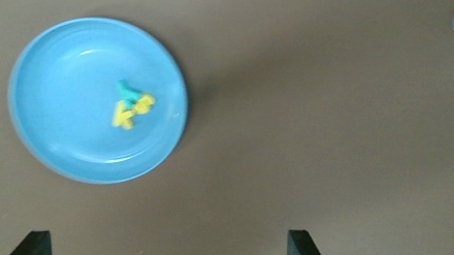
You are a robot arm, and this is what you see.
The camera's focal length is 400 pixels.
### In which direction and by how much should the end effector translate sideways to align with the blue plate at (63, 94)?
left 0.145 metres

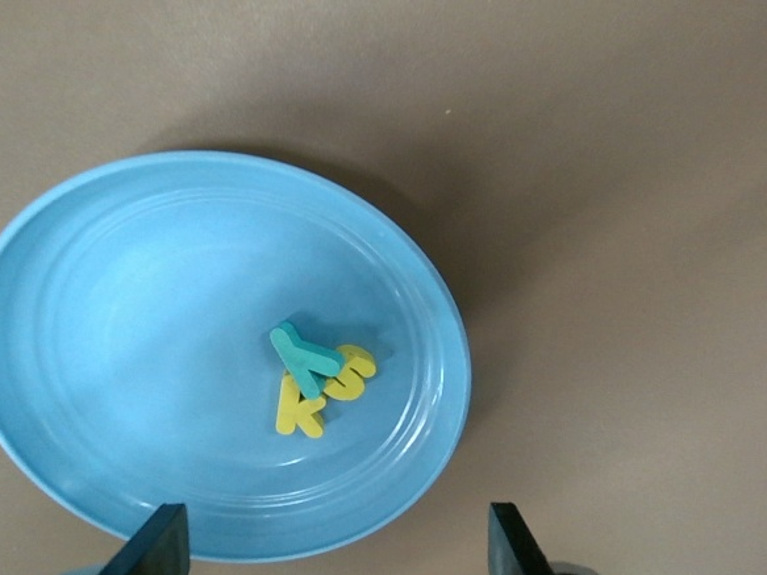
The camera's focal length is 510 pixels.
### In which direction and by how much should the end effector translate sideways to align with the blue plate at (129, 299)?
left 0.088 metres

